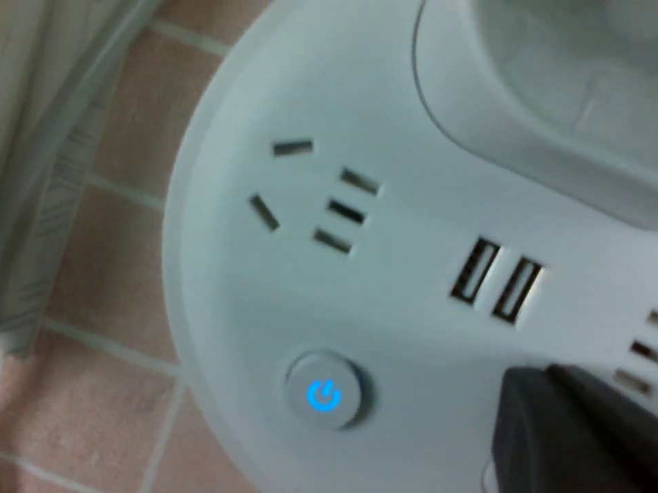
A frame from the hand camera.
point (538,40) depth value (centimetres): 12
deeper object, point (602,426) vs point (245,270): point (245,270)
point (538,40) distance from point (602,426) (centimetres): 7
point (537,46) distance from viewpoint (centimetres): 12
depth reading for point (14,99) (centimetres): 13
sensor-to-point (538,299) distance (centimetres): 12
